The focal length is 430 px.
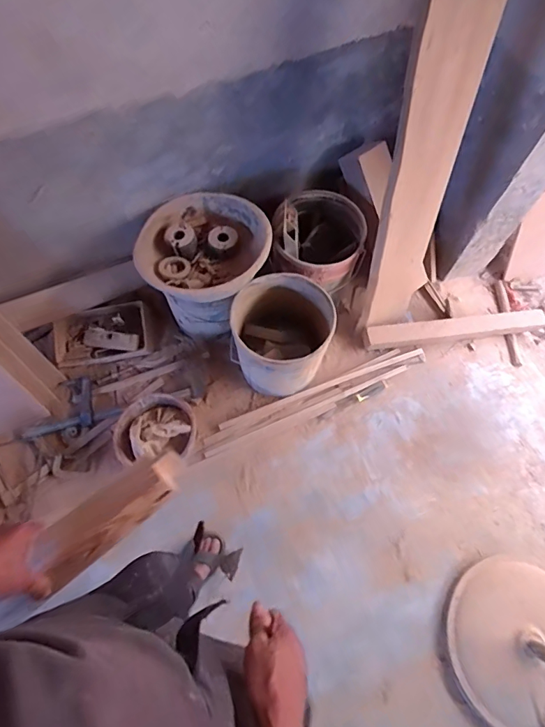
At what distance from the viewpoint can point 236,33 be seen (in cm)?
97.8

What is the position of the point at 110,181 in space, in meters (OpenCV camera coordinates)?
(-0.462, -0.524, 1.216)

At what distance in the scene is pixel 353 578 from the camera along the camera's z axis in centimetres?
133.4

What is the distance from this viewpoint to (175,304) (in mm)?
1342

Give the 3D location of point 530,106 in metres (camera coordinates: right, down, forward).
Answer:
(0.661, -0.659, 1.049)

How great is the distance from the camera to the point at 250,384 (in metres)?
1.493

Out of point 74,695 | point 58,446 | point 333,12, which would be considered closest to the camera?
point 74,695

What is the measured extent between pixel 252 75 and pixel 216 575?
4.473ft

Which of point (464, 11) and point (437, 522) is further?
point (437, 522)

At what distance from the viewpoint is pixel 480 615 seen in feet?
4.137

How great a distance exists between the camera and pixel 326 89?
3.892 feet

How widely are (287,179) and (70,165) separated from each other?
0.654 meters

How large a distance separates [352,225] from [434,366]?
58.7 centimetres

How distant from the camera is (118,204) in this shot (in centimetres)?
128.1

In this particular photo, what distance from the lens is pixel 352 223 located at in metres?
1.464

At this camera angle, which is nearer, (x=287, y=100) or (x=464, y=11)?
(x=464, y=11)

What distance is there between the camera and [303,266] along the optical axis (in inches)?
51.41

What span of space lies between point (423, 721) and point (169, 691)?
1212 millimetres

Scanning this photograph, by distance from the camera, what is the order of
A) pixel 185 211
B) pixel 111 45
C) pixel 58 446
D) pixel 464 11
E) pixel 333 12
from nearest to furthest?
pixel 464 11
pixel 111 45
pixel 333 12
pixel 185 211
pixel 58 446

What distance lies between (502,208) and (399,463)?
892 millimetres

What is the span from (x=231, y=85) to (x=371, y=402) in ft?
3.428

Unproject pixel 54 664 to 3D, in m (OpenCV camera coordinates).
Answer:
(-0.148, 0.203, 0.315)

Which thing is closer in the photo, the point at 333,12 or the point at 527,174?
the point at 333,12
